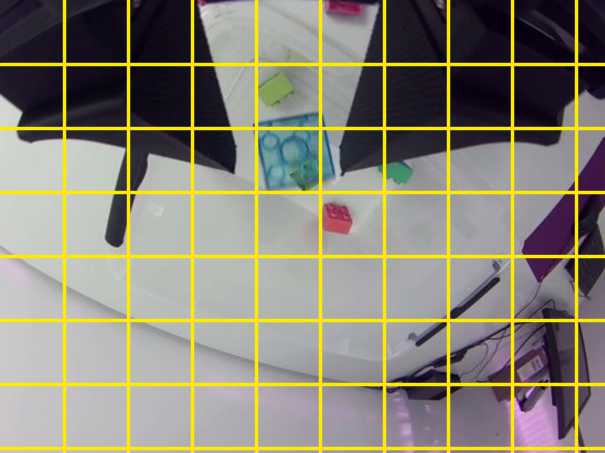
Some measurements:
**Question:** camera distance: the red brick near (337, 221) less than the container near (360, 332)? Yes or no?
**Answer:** No

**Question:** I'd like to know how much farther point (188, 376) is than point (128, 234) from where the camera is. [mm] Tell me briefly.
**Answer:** 303 millimetres.

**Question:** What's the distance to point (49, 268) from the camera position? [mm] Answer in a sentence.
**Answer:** I'd say 364 millimetres.

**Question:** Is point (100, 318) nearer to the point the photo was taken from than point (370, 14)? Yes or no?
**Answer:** No

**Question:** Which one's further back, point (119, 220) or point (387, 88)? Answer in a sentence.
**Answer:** Point (119, 220) is further.

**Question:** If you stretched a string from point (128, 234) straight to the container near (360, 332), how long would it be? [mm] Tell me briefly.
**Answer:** ~226 millimetres

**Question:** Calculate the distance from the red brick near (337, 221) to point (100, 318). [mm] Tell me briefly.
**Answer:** 460 millimetres or so.

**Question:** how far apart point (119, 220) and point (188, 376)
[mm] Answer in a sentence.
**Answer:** I get 457 millimetres.

